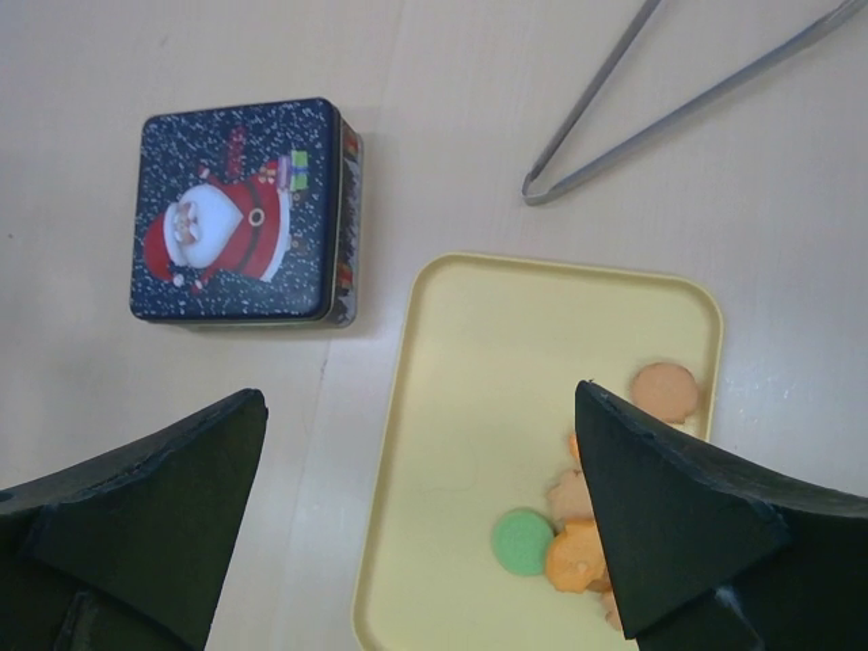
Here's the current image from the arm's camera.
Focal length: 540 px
Exercise: find the lateral displacement from the fingertips to the dark speckled tin @ 248,209. I need it in cm. Roughly is fine. Reply in plain English.
About 13 cm left.

Would the hand remain short of the dark speckled tin @ 248,209 following a 20 cm forward move along its axis? Write 1 for yes and 0 for no.
1

Left/right offset of the smooth yellow tray @ 505,335 with respect to the end effector in cm? Roughly is fine. Reply in plain English.
Approximately 6 cm right.

The tan cookie @ 665,389: left or right of the hand? Reply in plain English.
right

From the camera, how far is the smooth yellow tray @ 505,335 in cm? Roughly is fine. Reply in plain English.
It's 40 cm away.

